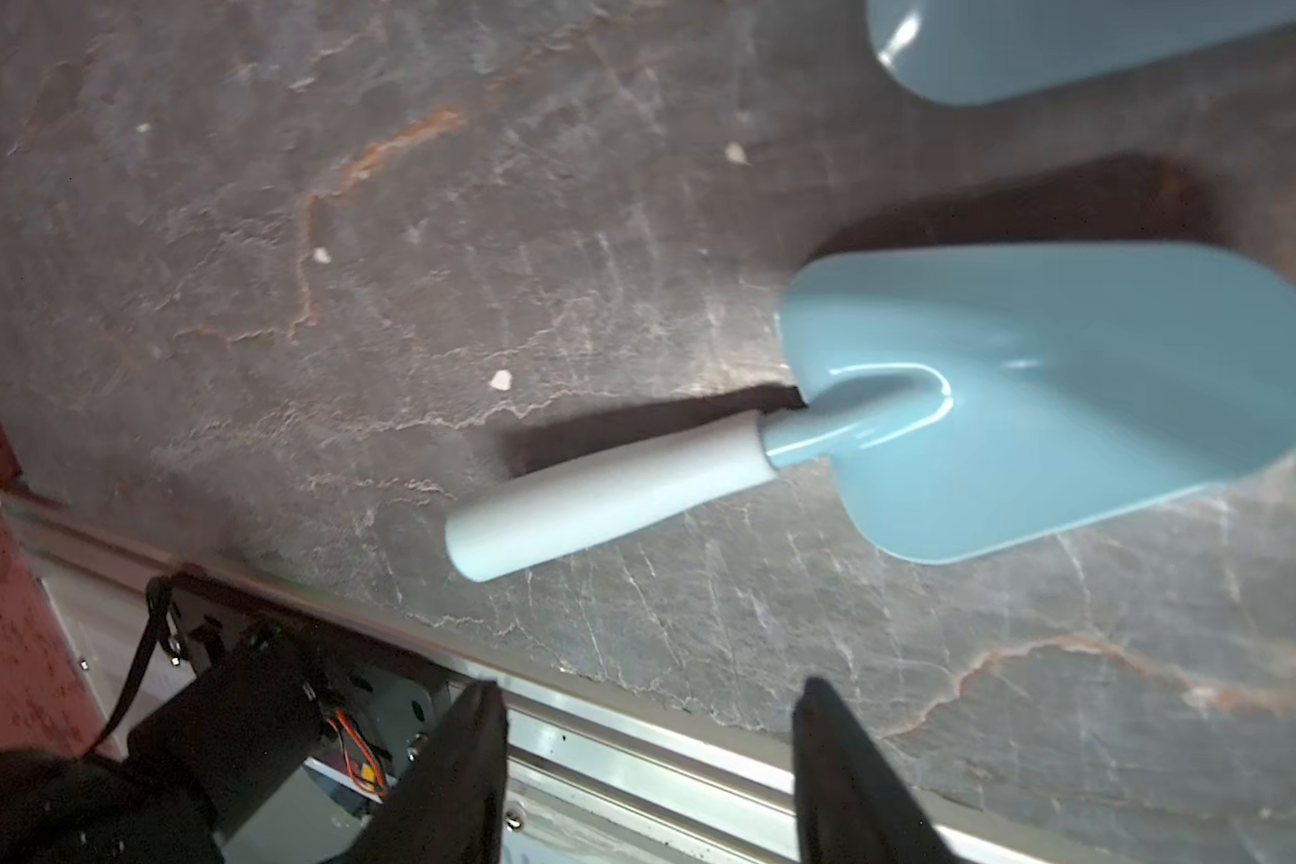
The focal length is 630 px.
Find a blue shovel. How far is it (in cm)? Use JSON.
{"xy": [1031, 386], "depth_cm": 13.4}
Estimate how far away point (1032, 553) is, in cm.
15.2
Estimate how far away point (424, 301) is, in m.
0.208
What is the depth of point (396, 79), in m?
0.184
